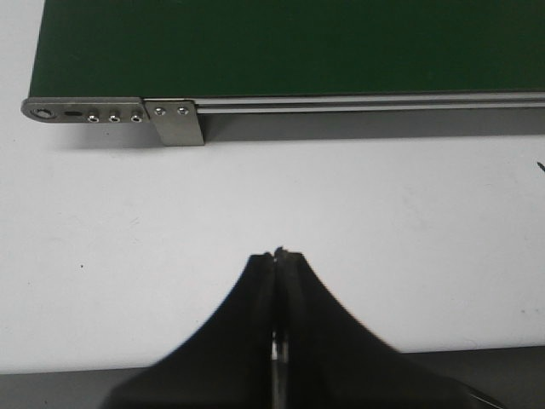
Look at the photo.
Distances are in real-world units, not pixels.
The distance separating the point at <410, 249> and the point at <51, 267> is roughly 27.2 centimetres.
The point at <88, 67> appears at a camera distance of 29.1 centimetres.
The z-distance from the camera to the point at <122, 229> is 32.4 centimetres.
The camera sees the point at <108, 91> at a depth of 28.4 centimetres.
